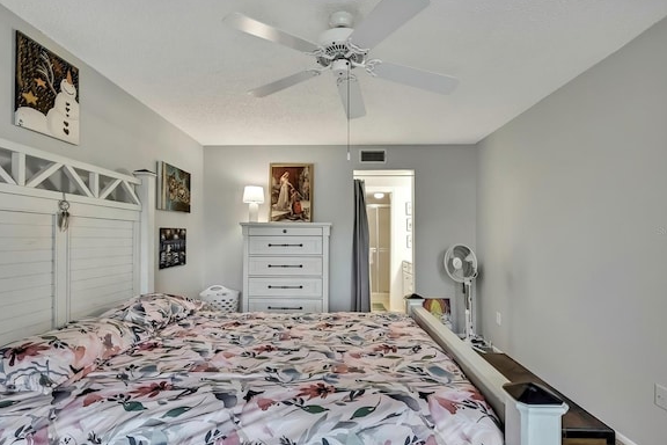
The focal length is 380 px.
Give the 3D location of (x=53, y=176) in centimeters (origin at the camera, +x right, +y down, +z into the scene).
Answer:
(-153, -25, 207)

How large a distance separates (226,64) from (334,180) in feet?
7.54

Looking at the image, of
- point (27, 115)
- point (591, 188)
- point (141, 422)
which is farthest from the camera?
point (591, 188)

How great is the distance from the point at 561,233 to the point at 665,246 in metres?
0.92

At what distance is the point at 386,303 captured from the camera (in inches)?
271

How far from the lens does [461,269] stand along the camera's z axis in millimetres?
4152

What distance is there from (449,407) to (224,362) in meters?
1.01

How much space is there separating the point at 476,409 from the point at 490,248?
310cm

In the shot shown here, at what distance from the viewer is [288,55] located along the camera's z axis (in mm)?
2260

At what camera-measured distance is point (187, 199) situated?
13.0ft

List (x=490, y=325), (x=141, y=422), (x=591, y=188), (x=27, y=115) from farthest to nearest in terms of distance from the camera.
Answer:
(x=490, y=325)
(x=591, y=188)
(x=27, y=115)
(x=141, y=422)

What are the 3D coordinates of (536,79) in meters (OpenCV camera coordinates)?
(1.38, -0.97, 2.65)

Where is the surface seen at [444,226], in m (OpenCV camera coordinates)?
(1.29, 0.05, 4.50)

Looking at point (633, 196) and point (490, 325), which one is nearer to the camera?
point (633, 196)

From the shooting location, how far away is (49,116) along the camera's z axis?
6.64ft

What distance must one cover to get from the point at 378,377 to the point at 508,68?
2070 mm

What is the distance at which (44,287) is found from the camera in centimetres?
189

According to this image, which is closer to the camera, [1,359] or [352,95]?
[1,359]

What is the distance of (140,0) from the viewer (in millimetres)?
1736

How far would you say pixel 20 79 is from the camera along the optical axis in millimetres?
1832

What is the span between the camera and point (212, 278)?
14.8ft

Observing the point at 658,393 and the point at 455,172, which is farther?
the point at 455,172

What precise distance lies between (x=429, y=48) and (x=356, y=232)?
258 cm
